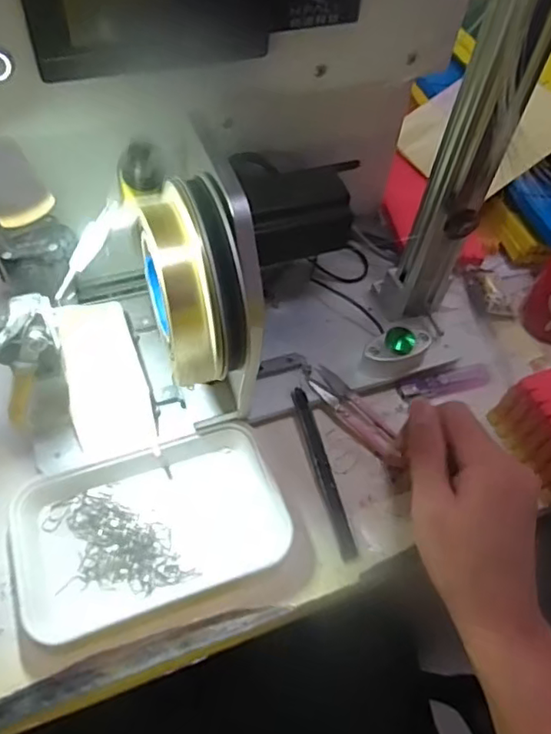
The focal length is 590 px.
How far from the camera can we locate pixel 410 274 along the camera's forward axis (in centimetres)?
46.7

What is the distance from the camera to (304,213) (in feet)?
1.46

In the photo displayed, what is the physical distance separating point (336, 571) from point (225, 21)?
357mm

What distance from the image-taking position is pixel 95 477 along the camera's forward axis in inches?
16.53

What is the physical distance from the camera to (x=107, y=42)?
31.5cm

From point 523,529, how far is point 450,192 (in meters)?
0.22

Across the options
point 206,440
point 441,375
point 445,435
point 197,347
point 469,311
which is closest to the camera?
point 197,347

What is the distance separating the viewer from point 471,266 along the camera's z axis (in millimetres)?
555

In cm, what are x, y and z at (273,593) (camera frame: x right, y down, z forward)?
(-0.2, 15.0, 40.1)

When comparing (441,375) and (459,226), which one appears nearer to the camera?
(459,226)

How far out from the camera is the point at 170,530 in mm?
408

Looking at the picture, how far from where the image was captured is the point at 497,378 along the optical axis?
0.50 meters

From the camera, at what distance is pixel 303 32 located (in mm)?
356

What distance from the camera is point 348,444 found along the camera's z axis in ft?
1.52

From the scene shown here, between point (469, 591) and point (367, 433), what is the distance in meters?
0.13

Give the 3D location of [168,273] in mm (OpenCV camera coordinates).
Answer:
(-55, -48, 297)

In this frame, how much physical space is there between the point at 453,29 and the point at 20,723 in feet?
1.71

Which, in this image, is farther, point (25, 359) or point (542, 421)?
point (542, 421)

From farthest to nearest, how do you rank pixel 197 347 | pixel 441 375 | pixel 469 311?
pixel 469 311 > pixel 441 375 > pixel 197 347

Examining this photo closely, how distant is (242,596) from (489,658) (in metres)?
0.15

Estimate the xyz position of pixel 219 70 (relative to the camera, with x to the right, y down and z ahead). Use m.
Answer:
(-0.034, -0.183, 0.347)

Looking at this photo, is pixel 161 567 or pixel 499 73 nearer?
pixel 499 73

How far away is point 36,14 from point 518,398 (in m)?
0.40
